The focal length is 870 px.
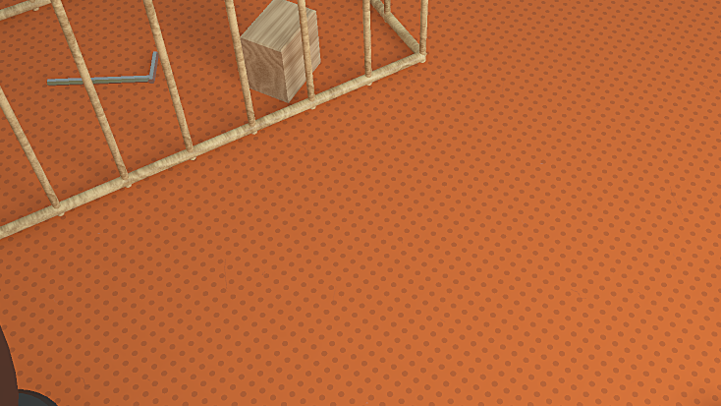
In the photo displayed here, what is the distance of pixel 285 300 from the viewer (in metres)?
0.58

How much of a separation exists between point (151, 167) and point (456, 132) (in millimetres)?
228

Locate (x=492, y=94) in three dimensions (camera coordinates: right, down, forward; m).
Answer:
(0.104, -0.085, 0.684)

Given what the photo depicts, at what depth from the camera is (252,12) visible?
75.0cm

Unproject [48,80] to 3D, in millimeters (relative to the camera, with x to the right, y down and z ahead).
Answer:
(-248, -98, 700)

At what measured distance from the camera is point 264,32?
0.65m

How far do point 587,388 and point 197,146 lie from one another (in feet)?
1.06

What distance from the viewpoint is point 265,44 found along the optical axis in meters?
0.64

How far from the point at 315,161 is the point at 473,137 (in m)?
0.12

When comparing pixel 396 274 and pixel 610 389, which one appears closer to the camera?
pixel 610 389

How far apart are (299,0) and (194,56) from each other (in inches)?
6.20

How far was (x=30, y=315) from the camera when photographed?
1.891 ft

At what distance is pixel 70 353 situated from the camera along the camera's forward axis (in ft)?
1.83

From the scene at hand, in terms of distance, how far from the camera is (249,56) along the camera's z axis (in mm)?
663

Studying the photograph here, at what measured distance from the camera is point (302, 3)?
59.6 cm

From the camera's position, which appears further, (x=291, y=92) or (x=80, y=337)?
(x=291, y=92)

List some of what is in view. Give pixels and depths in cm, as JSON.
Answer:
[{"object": "hex key", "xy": [112, 79], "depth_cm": 69.9}]

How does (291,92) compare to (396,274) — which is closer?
(396,274)
